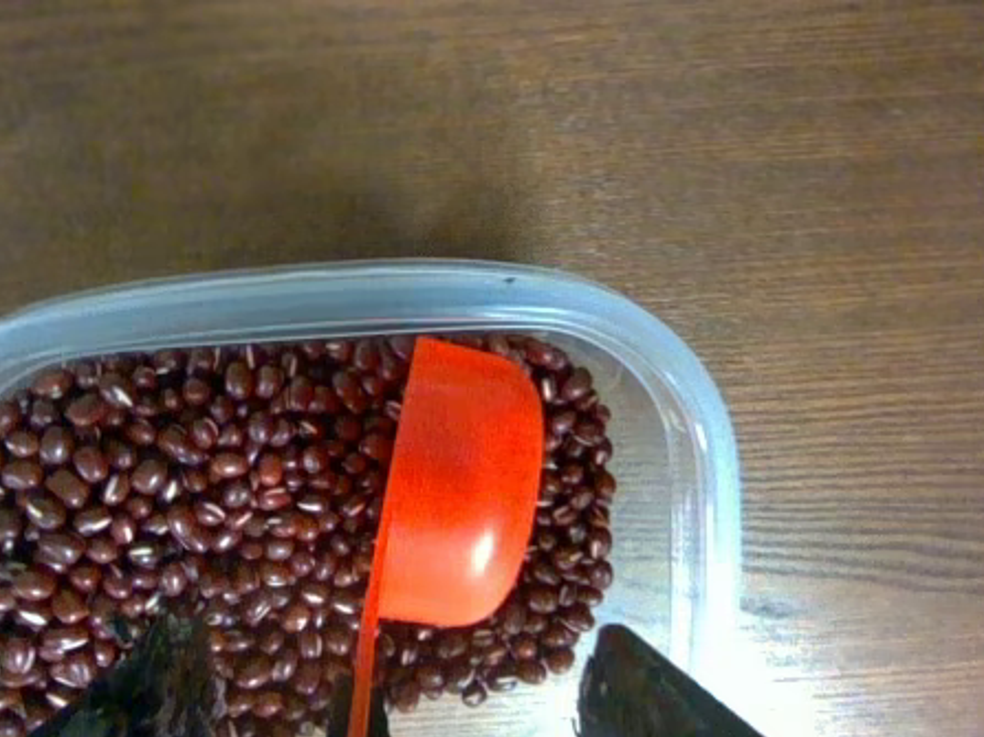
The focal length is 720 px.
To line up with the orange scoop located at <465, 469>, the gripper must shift right.
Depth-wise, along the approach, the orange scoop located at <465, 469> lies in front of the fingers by 0.05 metres.
